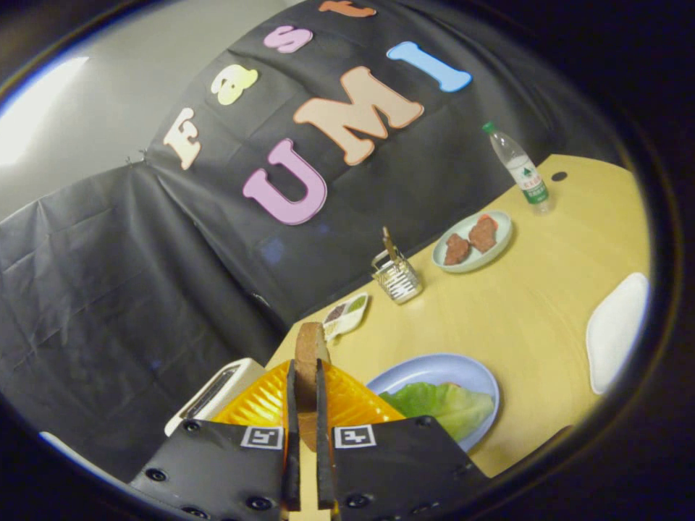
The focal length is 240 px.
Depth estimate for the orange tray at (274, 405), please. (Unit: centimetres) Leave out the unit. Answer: 8.2
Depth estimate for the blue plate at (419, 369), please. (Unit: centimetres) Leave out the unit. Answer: 27.7
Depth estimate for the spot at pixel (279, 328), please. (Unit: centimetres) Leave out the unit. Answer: 100.9
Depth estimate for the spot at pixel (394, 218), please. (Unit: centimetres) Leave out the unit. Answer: 80.8
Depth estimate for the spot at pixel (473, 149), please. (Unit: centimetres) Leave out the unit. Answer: 62.8
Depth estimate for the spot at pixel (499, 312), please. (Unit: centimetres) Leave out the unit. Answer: 29.3
